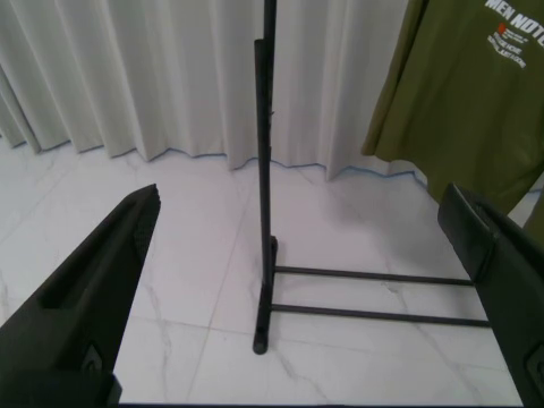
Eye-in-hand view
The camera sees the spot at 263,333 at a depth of 1016 millimeters.
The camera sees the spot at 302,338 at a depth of 1052 millimeters.
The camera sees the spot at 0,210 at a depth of 1424 millimeters.
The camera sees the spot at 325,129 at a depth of 1487 millimeters.
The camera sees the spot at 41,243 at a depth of 1301 millimeters.
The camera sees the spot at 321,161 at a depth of 1613 millimeters.
